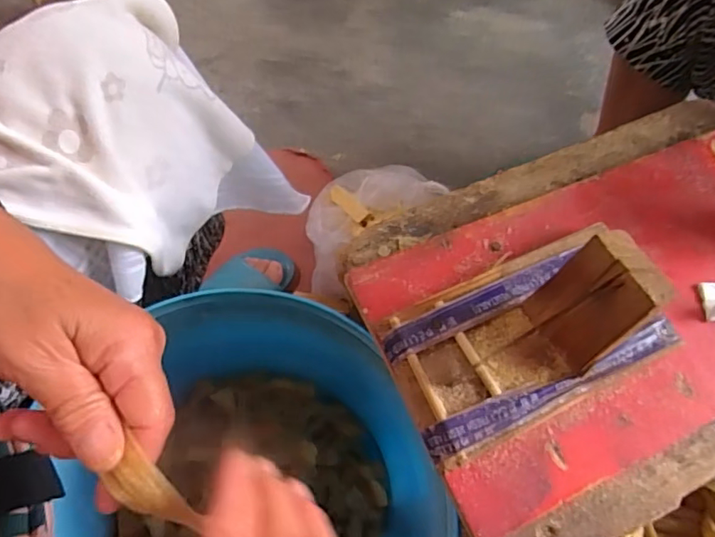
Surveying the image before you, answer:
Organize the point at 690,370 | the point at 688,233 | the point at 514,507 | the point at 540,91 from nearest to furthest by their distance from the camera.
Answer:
1. the point at 514,507
2. the point at 690,370
3. the point at 688,233
4. the point at 540,91

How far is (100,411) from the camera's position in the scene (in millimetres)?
230

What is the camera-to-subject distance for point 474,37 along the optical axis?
104.8 centimetres

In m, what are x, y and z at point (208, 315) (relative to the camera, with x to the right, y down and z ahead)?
(-0.120, 0.038, 0.438)

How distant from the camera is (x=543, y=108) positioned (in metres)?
0.975

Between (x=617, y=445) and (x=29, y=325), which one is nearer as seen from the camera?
(x=29, y=325)

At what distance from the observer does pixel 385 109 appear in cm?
95.8

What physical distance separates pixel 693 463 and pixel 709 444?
0.055 feet

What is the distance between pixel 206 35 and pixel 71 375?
92.8cm

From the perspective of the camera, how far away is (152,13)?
16.48 inches

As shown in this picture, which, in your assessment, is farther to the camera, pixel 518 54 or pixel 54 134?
pixel 518 54

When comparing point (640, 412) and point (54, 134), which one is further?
point (54, 134)

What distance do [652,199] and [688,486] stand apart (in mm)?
183

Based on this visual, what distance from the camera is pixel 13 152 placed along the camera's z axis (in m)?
0.350

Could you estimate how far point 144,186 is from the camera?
40.8 centimetres

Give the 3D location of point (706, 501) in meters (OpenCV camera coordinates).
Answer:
(0.373, 0.249, 0.581)

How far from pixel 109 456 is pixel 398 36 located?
97.7 centimetres

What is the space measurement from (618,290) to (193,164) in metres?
0.331

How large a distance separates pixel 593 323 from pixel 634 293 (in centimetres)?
3.1

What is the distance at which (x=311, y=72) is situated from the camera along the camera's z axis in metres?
0.983

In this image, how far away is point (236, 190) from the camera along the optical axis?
52.3cm

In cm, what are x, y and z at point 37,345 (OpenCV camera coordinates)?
(-12.9, 3.1, 21.8)

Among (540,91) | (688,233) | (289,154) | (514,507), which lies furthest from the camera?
(540,91)
